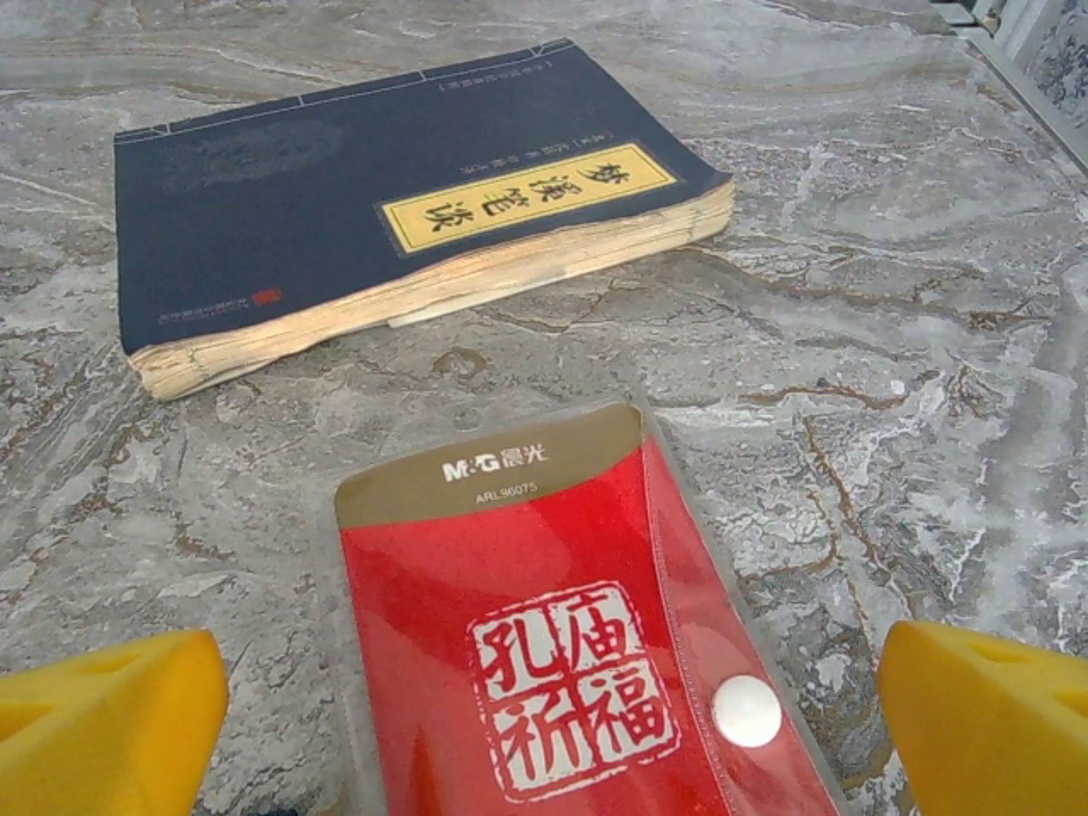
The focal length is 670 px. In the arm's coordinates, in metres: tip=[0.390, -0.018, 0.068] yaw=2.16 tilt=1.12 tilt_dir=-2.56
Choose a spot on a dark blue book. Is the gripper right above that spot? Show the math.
Dark blue book: pixel (391, 187)
Where the gripper would land: (551, 731)
Error right in the image ≈ -0.050 m
Error up in the image ≈ 0.162 m
Image right, in the arm's axes = (cos(yaw), sin(yaw)) = (cos(2.16), sin(2.16)) = (-0.556, 0.831)
Image up, in the arm's axes = (-sin(yaw), cos(yaw)) = (-0.831, -0.556)
Move = error right × image right + error up × image up = -0.050 × (-0.556, 0.831) + 0.162 × (-0.831, -0.556) = (-0.107, -0.132) m
Target = tip + move = (0.390, -0.018) + (-0.107, -0.132) = (0.283, -0.150) m
Distance to move = √((-0.107)² + (-0.132)²) = 0.170 m
Lined up (within 0.02 m)? 0.170 ≥ 0.02, so no
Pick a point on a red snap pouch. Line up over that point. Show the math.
Red snap pouch: pixel (578, 663)
Where the gripper would land: (551, 731)
Error right in the image ≈ 0.006 m
Error up in the image ≈ 0.012 m
Image right, in the arm's axes = (cos(yaw), sin(yaw)) = (cos(2.16), sin(2.16)) = (-0.556, 0.831)
Image up, in the arm's axes = (-sin(yaw), cos(yaw)) = (-0.831, -0.556)
Move = error right × image right + error up × image up = 0.006 × (-0.556, 0.831) + 0.012 × (-0.831, -0.556) = (-0.013, -0.002) m
Target = tip + move = (0.390, -0.018) + (-0.013, -0.002) = (0.377, -0.020) m
Distance to move = √((-0.013)² + (-0.002)²) = 0.013 m
Lined up to begin with (within 0.02 m)? 0.013 < 0.02, so yes
